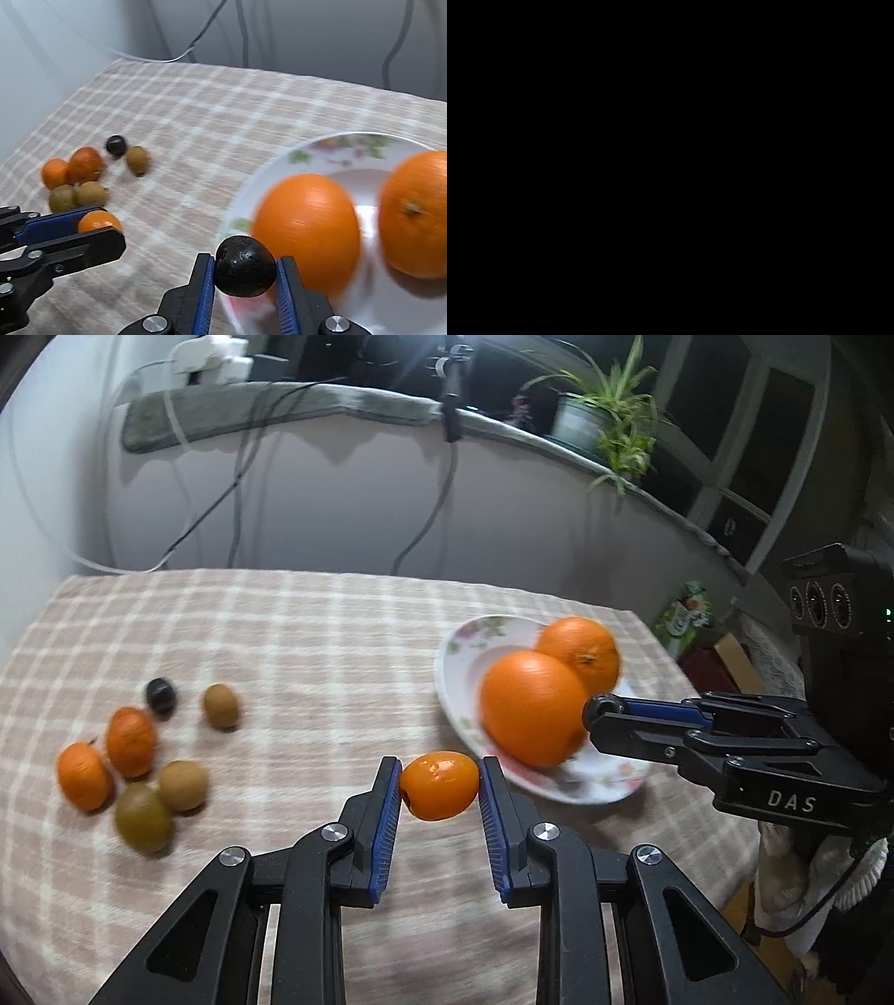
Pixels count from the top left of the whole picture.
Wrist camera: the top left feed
Query: To grasp the dark round fruit at (245, 266), what opening width is needed? Reply in plain English.
Result: The dark round fruit at (245, 266): about 23 millimeters.
